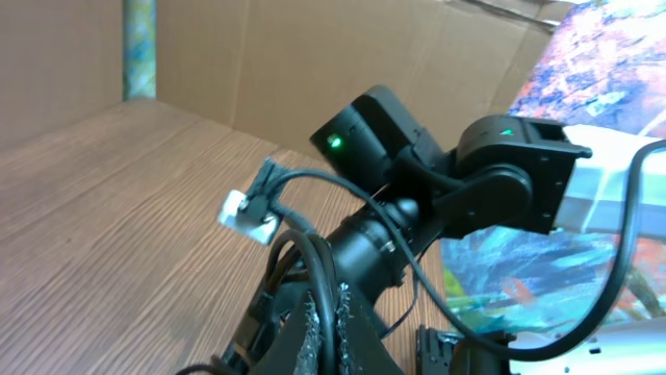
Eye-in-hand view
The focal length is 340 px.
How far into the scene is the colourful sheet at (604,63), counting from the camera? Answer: 65.6 centimeters
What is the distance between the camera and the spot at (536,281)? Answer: 95.5 centimeters
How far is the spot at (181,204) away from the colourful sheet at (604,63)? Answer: 84.5 centimeters
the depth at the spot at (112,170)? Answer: 60.7 centimeters
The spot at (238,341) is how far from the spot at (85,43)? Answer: 70.4 centimeters
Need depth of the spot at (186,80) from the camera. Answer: 83.1 centimeters
